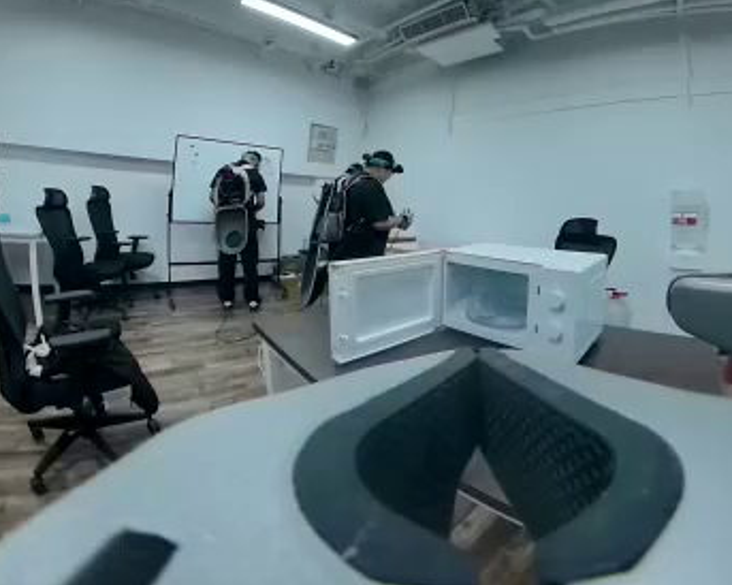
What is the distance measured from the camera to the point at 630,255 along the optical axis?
2130mm

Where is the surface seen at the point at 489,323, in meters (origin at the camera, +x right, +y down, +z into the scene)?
(0.357, 0.105, 0.930)

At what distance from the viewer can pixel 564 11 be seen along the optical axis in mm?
1611

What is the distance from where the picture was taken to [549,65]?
7.524 feet

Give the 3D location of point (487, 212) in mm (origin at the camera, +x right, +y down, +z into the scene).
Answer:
(1308, -845, 3272)

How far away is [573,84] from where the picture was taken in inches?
84.96

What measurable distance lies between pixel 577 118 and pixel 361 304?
284.7cm

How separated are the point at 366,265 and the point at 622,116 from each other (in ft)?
9.111

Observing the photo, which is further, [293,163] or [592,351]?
[293,163]

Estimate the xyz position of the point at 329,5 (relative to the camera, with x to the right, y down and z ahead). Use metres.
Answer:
(-0.633, -3.004, 2.704)

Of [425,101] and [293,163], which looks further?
[293,163]

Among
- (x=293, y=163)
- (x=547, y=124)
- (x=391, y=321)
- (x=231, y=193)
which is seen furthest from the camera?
(x=293, y=163)

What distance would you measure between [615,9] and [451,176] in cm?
254.5

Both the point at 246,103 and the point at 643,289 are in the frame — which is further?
the point at 246,103

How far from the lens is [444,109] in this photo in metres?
3.503

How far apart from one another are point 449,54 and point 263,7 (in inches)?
79.62

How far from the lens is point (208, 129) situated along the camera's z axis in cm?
361.3

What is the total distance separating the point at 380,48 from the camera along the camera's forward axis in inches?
133.44

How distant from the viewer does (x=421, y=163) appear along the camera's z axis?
12.975 ft

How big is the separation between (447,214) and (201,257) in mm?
2893

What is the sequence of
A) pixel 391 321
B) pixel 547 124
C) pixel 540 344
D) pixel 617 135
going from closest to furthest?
pixel 540 344
pixel 391 321
pixel 617 135
pixel 547 124

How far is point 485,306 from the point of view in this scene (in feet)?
3.181

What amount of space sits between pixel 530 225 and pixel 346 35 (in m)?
2.781
